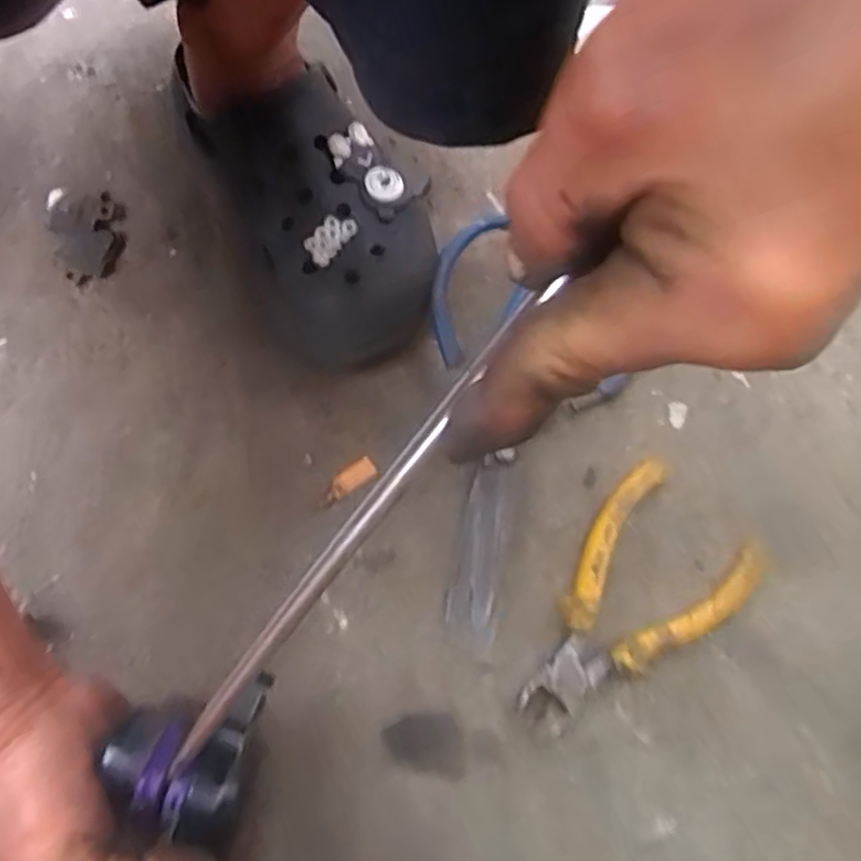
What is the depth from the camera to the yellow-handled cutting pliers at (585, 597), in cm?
36.0
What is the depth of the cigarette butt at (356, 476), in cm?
38.9
